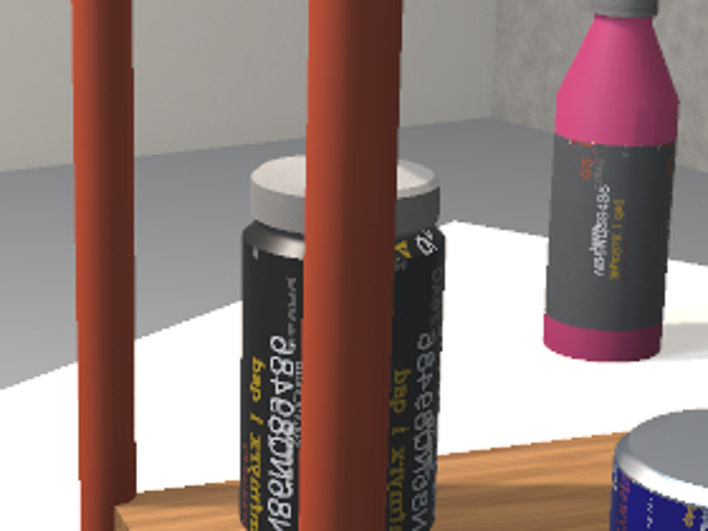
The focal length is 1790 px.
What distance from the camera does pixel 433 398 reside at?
0.551m

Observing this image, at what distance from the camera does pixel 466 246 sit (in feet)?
3.220

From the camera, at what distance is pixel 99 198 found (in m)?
0.565

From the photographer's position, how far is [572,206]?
0.780m

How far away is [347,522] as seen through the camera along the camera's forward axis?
0.375 meters

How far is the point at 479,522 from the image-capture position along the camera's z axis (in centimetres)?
58.6

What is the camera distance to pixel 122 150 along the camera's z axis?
1.851ft

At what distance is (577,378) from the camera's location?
770 millimetres
